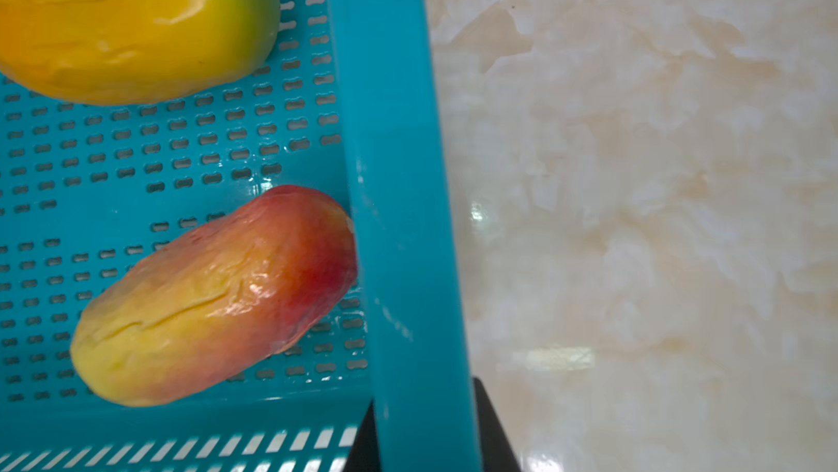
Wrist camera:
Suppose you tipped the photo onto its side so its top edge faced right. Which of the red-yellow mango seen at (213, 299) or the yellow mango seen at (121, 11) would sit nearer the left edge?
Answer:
the red-yellow mango
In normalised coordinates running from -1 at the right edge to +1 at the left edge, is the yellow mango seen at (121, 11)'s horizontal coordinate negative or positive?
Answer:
positive
